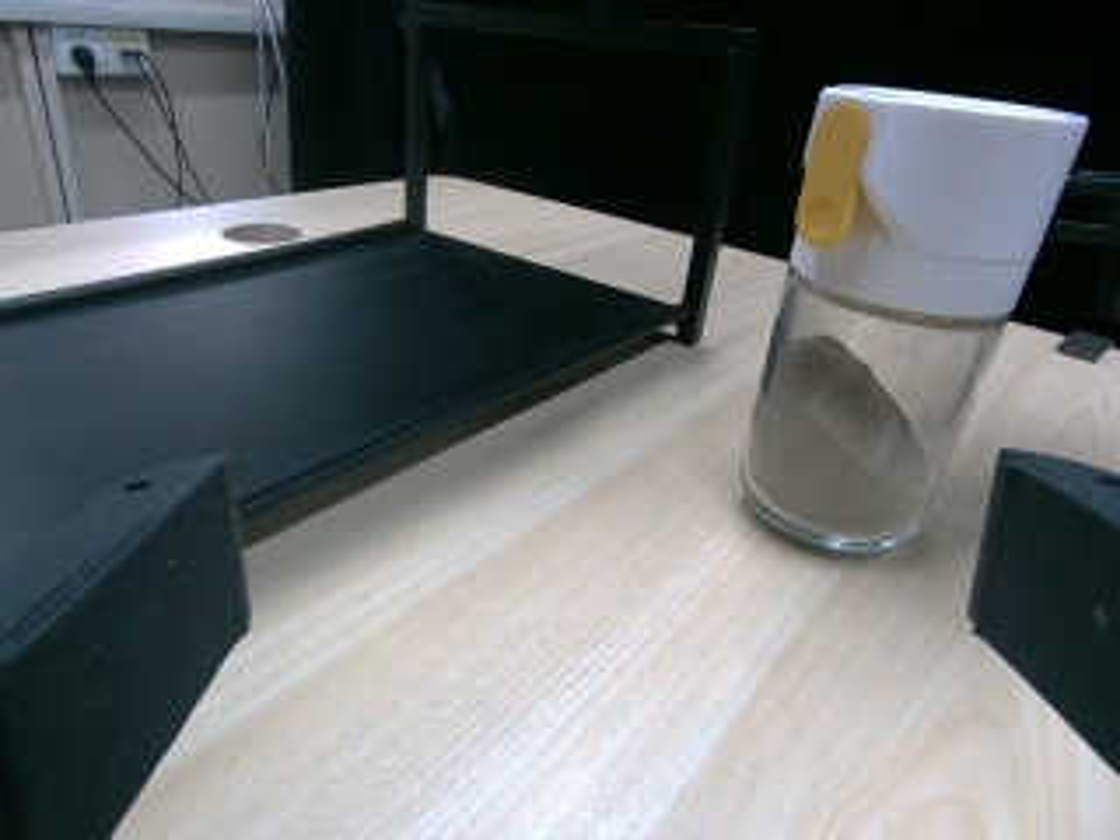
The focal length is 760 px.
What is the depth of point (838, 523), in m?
0.197
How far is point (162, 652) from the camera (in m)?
0.071
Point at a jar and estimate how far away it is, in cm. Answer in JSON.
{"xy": [890, 330], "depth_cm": 16.9}
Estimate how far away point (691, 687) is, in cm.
15.7
